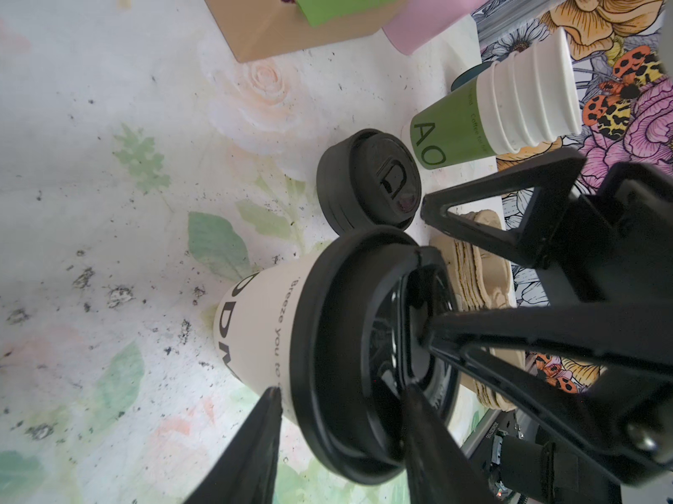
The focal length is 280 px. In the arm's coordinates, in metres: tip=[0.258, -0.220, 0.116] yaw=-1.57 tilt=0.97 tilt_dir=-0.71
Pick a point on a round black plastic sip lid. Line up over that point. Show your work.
Round black plastic sip lid: at (367, 175)
Going straight down, the gripper lands at: (339, 406)
Offset right in the image ≈ 0.084 m
Offset up in the image ≈ 0.121 m
Image right, in the arm's axes = (cos(yaw), sin(yaw)) = (cos(-1.57), sin(-1.57)) = (0.001, -1.000)
Image up, in the arm's axes = (-sin(yaw), cos(yaw)) = (1.000, 0.001)
Move = offset right * image right + offset up * image up = 0.084 * (0.001, -1.000) + 0.121 * (1.000, 0.001) = (0.121, -0.084) m
Goal = tip + move = (0.258, -0.220) + (0.121, -0.084) = (0.379, -0.304) m
Length of the move = sqrt(0.121^2 + (-0.084)^2) = 0.147 m
Lined up already (within 0.02 m)? 0.147 >= 0.02, so no
